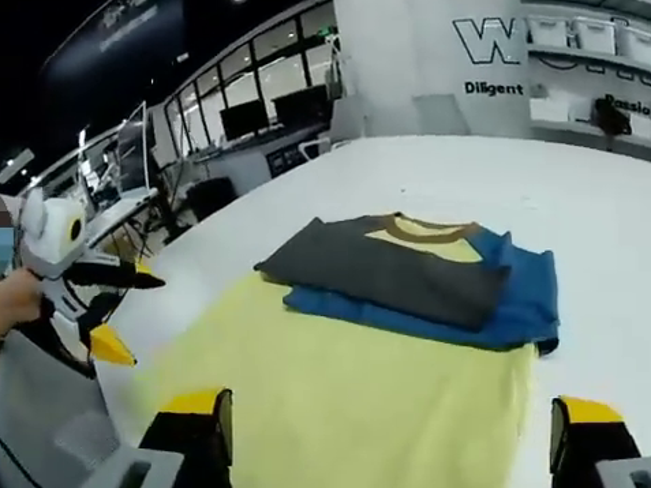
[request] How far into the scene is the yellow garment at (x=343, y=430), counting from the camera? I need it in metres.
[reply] Somewhere near 0.173 m.
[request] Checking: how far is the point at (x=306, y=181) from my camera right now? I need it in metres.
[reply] The point at (x=306, y=181) sits about 0.750 m away.
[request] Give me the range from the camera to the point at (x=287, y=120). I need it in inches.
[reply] About 138.9 in.
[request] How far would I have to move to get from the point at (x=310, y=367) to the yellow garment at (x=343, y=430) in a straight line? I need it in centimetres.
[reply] Close to 6.9 cm.
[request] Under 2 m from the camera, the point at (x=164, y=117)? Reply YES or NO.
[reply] NO
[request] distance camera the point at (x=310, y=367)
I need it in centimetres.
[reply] Roughly 23.2 cm from the viewpoint.
